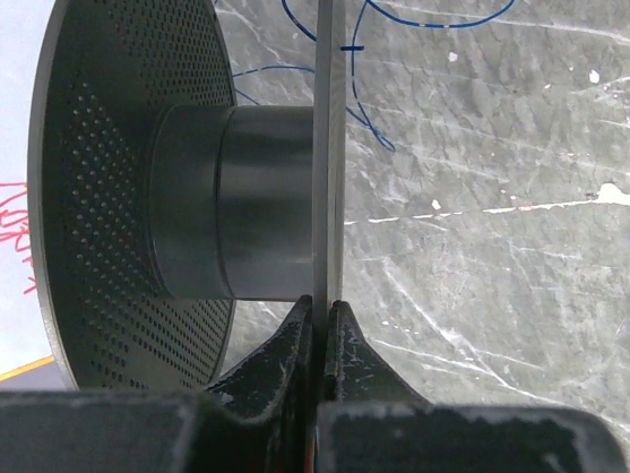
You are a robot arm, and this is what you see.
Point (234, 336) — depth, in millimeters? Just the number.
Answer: 566
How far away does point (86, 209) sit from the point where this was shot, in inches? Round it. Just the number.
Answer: 5
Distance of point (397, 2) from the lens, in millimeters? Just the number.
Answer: 354
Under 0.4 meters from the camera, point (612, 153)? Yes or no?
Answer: yes
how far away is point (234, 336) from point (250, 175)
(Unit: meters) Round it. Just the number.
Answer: 0.43
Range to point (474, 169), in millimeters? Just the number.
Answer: 367
